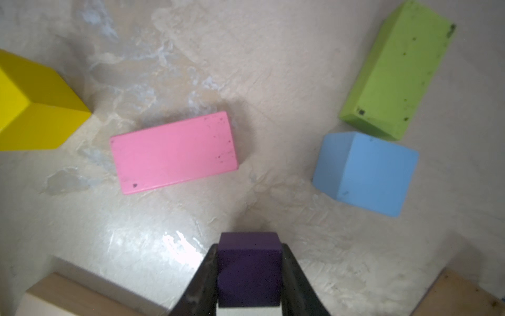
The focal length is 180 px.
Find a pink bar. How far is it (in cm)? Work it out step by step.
Position in the image: (174, 153)
Edges: (115, 166), (233, 139)
Span in pixels = sqrt((233 - 115)^2 + (166 - 139)^2) = 121 px
Real span ≈ 6.2 cm
Depth = focal length * real span / span in pixels = 180 * 6.2 / 121 = 9.2 cm
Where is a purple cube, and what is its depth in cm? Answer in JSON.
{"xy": [250, 273], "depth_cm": 8.6}
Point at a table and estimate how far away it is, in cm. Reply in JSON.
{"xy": [273, 82], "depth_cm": 10.5}
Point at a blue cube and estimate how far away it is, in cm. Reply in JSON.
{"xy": [366, 172], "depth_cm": 7.9}
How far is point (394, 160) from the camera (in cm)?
7.9
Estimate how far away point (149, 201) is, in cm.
10.7
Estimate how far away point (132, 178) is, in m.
0.091
